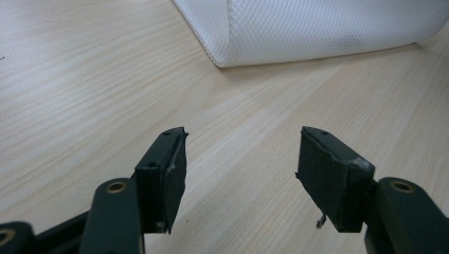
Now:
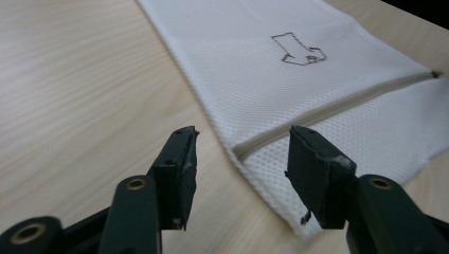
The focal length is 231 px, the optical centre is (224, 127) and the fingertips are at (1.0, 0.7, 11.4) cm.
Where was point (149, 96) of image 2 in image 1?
[187, 90]
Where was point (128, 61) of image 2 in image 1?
[166, 56]
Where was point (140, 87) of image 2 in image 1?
[178, 80]
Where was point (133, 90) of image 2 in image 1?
[172, 84]
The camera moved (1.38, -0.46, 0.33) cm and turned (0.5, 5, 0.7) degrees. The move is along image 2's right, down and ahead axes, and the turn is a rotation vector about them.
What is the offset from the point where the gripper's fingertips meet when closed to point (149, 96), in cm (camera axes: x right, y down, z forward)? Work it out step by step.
In image 1: (187, 90)
Lens distortion: small
Without the rotation = (187, 90) rotated by (-0.5, -5, -0.7) degrees = (166, 92)
Shift in x = 166 − 149 = 17 px
Pixels from centre = 166 − 224 = -58 px
Depth = (focal length × move right − pixels from centre × move ahead) / shift = (231 × 1.38 − (-58) × 0.33) / 17 = (318.78 − (-19.14)) / 17 = 337.92 / 17 = 19.9 cm
Right of the camera = (x − centre x) × depth / focal length = (149 − 224) × 19.9 / 231 = -6.5 cm
Down from the camera = (y − centre y) × depth / focal length = (96 − 127) × 19.9 / 231 = -2.7 cm
From the fingertips = (right, down, depth) − fingertips = (-6.5, -2.7, 19.9) − (1.0, 0.7, 11.4) = (-7.5, -3.4, 8.5) cm
Would closing now pinch that exact spot? no
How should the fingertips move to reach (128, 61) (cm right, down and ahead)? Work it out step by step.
In image 1: (166, 56)
Lens distortion: small
Without the rotation = (166, 56) rotated by (-0.5, -5, -0.7) degrees = (143, 57)
Shift in x = 143 − 128 = 15 px
Pixels from centre = 143 − 224 = -81 px
Depth = (focal length × move right − pixels from centre × move ahead) / shift = (231 × 1.38 − (-81) × 0.33) / 15 = (318.78 − (-26.73)) / 15 = 345.51 / 15 = 23.0 cm
Right of the camera = (x − centre x) × depth / focal length = (128 − 224) × 23.0 / 231 = -9.6 cm
Down from the camera = (y − centre y) × depth / focal length = (61 − 127) × 23.0 / 231 = -6.6 cm
From the fingertips = (right, down, depth) − fingertips = (-9.6, -6.6, 23.0) − (1.0, 0.7, 11.4) = (-10.6, -7.3, 11.6) cm
Would closing now pinch that exact spot? no
